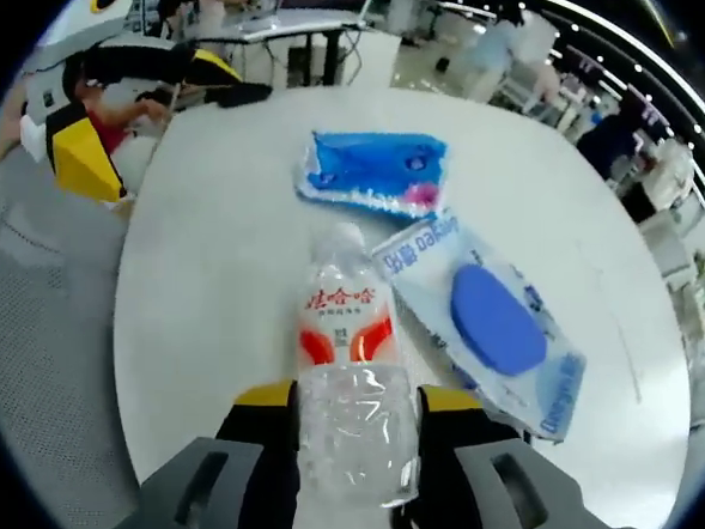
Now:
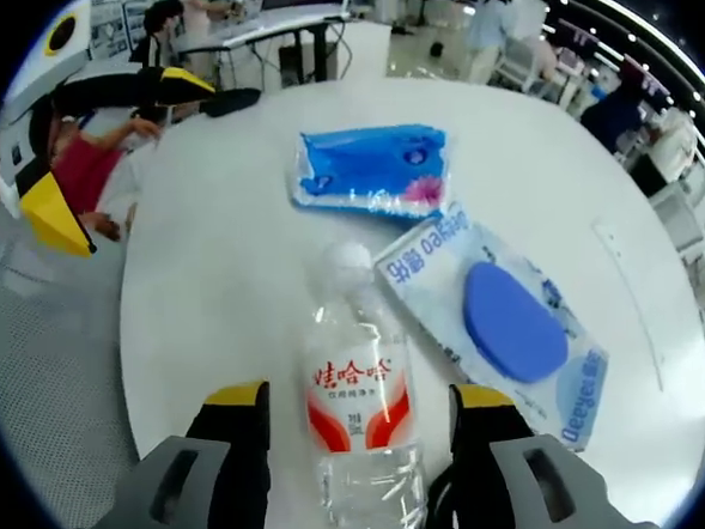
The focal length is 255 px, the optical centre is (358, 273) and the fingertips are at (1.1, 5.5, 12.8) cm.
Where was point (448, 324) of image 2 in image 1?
[436, 315]
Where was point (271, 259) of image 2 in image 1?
[273, 243]
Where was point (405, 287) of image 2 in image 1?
[398, 278]
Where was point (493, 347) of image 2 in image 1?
[478, 340]
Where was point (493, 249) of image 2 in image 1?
[481, 253]
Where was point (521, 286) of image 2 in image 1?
[505, 289]
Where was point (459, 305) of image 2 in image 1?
[447, 299]
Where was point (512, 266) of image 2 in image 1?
[498, 270]
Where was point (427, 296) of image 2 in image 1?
[419, 287]
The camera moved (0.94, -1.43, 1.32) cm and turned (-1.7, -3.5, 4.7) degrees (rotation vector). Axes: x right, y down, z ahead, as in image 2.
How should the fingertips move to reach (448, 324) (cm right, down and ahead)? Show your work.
Match in image 1: (436, 315)
Lens distortion: too large to triangulate
Depth ≈ 15.9 cm
Right of the camera ≈ 5.9 cm
Down from the camera ≈ 3.4 cm
From the fingertips = (right, down, depth) − fingertips = (5.9, 3.4, 15.9) − (1.1, 5.5, 12.8) = (4.8, -2.1, 3.1) cm
Between the fingers? no
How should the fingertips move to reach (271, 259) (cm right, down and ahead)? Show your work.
Match in image 1: (273, 243)
Lens distortion: small
Without the rotation = (273, 243) rotated by (1.7, 3.5, -4.7) degrees = (287, 242)
Parallax in y = 242 − 259 = -17 px
Pixels from centre = 242 − 273 = -31 px
Depth = (focal length × move down − pixels from centre × move ahead) ÷ parallax = (255 × (-1.43) − (-31) × 1.32) ÷ (-17) = (-364.65 − (-40.92)) ÷ (-17) = -323.73 ÷ (-17) = 19.0 cm
Right of the camera ≈ -6.8 cm
Down from the camera ≈ -1.2 cm
From the fingertips = (right, down, depth) − fingertips = (-6.8, -1.2, 19.0) − (1.1, 5.5, 12.8) = (-7.9, -6.7, 6.2) cm
Between the fingers? no
